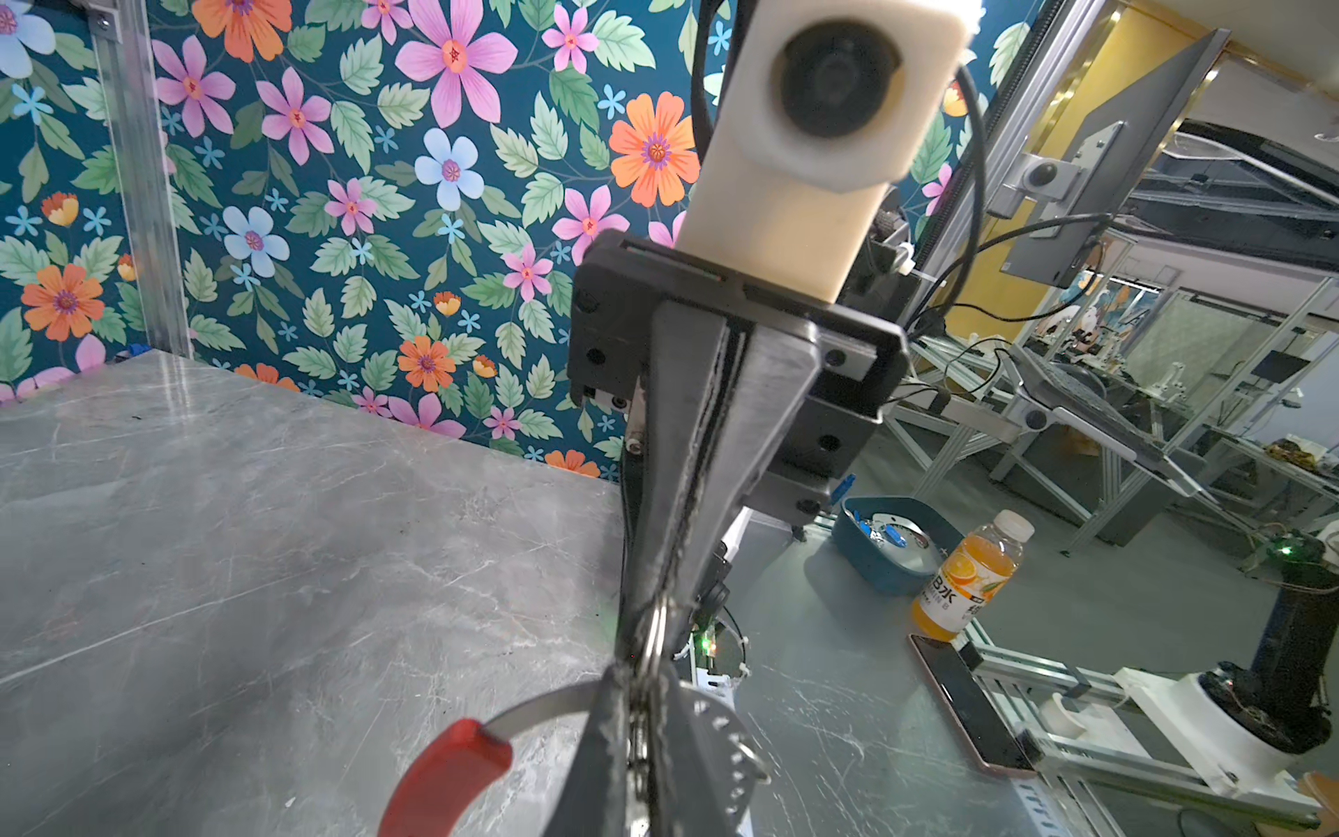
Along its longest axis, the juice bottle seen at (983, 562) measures 8 inches.
